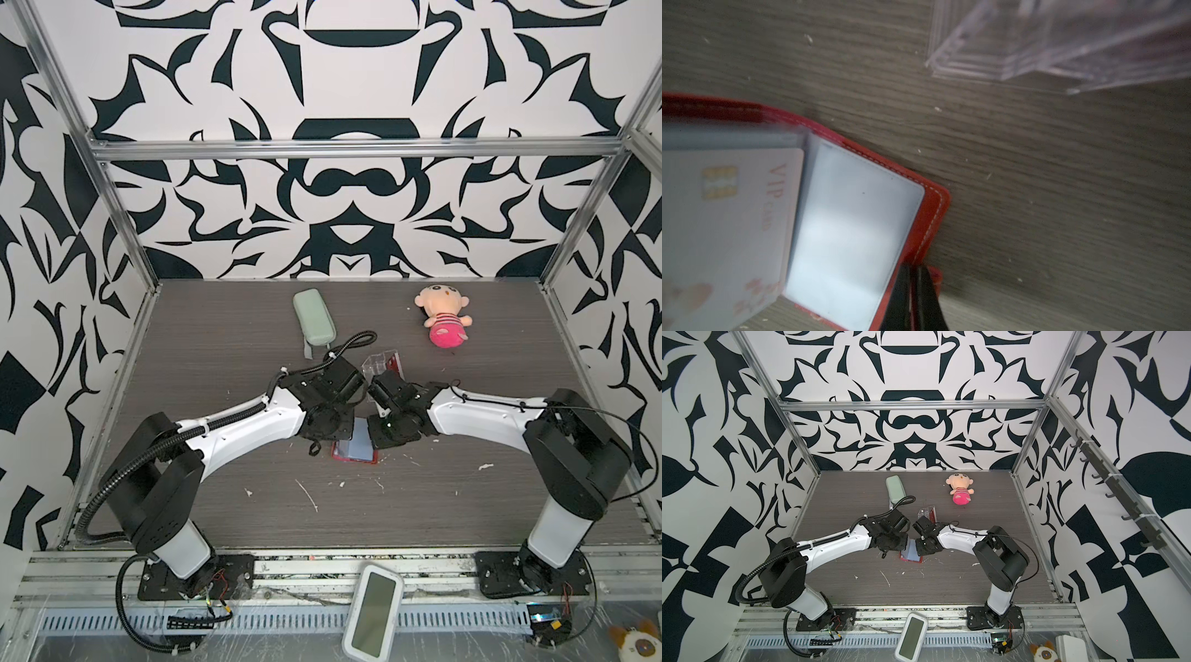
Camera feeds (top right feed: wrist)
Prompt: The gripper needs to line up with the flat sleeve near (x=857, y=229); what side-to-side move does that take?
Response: 3.0 cm left or so.

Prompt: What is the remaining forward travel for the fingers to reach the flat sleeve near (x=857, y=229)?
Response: Approximately 1.2 cm.

